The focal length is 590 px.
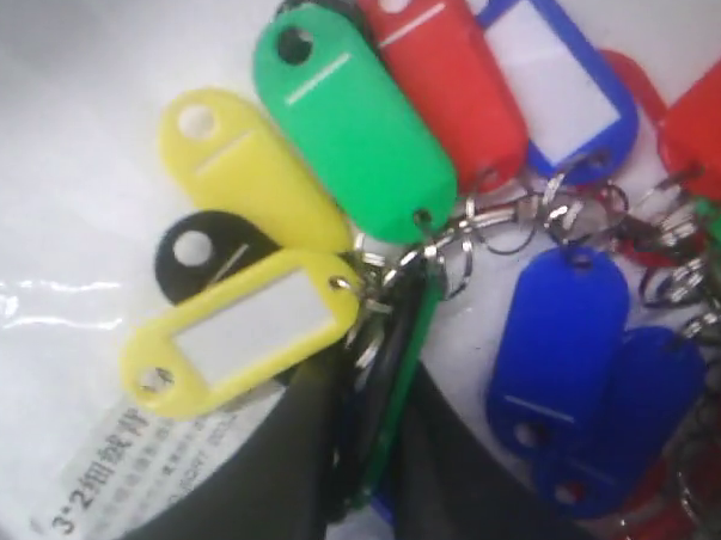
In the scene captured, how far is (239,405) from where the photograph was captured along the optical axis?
0.399 ft

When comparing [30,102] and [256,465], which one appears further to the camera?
[30,102]

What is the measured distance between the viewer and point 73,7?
10.8 centimetres

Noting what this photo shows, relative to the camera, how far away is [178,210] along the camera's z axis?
0.119 metres

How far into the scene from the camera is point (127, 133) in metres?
0.115

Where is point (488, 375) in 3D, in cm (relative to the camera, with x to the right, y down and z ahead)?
(2.7, 2.2, 12.7)

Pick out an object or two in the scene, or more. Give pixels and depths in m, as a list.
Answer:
- key tags (354, 128): 0.105 m

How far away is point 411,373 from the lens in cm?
10.5

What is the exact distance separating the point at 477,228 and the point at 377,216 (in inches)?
0.91

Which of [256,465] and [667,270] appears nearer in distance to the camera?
[256,465]

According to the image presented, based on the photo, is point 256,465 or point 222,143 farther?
point 222,143

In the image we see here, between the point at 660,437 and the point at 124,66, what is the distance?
0.420 ft

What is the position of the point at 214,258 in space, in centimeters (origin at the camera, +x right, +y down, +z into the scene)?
(-2.8, -0.2, 11.2)

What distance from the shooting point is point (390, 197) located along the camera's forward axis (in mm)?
107

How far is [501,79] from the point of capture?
0.363 feet

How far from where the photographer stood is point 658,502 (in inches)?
4.93

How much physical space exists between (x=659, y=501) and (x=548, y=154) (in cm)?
7.6

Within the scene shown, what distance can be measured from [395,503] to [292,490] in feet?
0.126
